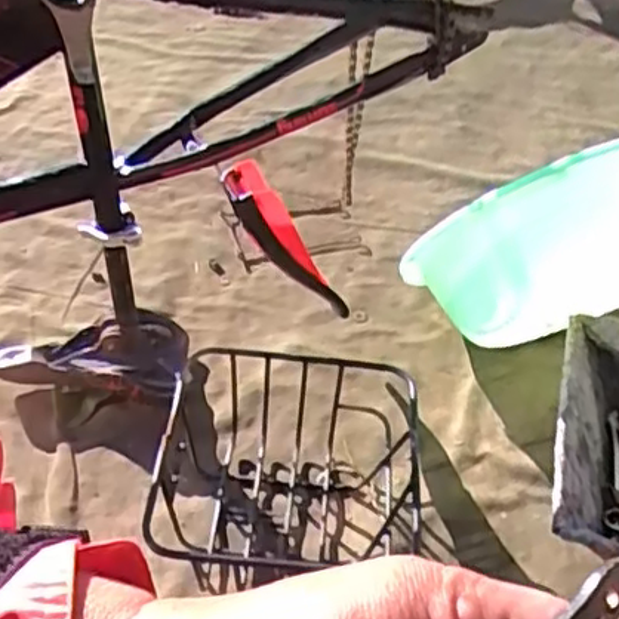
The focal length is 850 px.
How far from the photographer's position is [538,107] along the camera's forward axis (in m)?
1.313

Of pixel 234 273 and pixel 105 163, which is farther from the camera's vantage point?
pixel 234 273

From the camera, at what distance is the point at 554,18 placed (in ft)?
4.878

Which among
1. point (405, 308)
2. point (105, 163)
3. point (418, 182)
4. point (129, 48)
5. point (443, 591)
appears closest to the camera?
point (443, 591)

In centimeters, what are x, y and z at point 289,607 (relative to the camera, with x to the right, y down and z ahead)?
(-0.5, 7.4, 20.7)

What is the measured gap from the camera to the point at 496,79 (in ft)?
4.311

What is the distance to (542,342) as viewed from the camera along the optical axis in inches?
40.25

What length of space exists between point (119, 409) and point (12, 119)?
0.627 meters

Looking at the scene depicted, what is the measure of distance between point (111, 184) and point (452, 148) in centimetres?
59.3

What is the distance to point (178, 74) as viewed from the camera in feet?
4.631

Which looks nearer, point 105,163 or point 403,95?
point 105,163

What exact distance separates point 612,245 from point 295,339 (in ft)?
1.267

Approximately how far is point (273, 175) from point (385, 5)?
1.659 ft

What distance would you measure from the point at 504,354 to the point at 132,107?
752 mm

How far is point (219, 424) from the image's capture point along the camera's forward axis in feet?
3.166

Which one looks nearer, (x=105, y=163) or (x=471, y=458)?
(x=105, y=163)

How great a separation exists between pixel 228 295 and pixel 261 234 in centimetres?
20.1

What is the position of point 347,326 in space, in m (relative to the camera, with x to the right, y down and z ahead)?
(0.046, 0.022, 1.058)

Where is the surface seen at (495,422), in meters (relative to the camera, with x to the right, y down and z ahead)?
(0.209, 0.128, 0.964)

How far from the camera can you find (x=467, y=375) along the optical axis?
1.016 metres

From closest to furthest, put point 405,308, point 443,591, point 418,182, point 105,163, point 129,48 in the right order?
1. point 443,591
2. point 105,163
3. point 405,308
4. point 418,182
5. point 129,48

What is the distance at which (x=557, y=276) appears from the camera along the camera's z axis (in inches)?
34.87

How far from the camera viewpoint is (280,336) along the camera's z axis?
1.059 m
